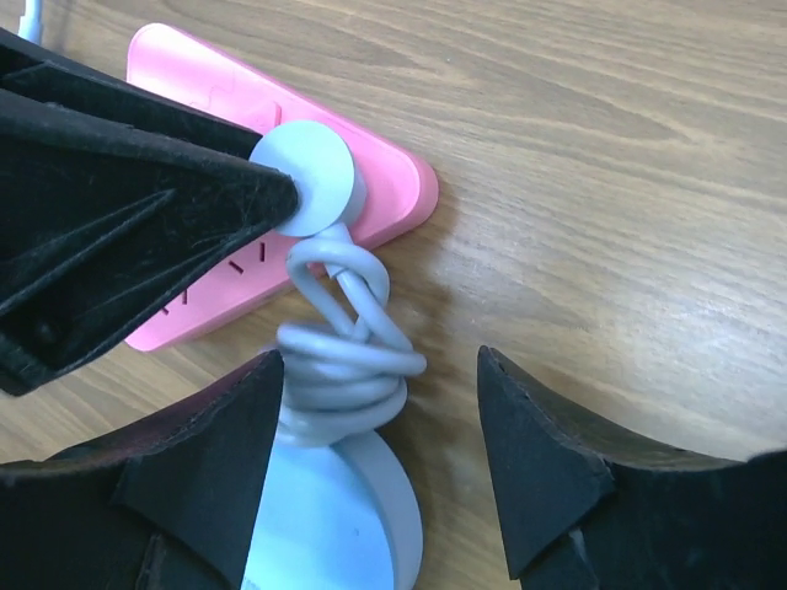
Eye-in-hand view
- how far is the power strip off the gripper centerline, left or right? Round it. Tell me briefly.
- Around 8 cm to the left.
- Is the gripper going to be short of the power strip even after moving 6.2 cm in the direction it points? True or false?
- True.
